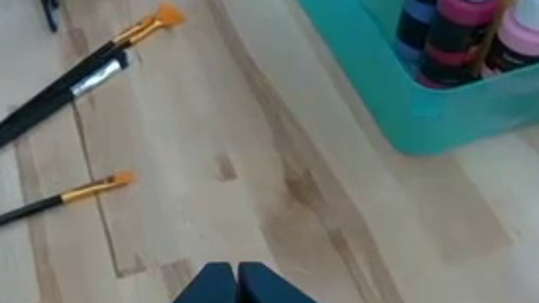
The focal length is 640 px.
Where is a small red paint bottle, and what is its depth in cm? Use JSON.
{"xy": [469, 2], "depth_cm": 35.8}
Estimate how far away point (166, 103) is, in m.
0.433
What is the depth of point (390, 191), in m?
0.380
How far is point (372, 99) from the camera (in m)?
0.408
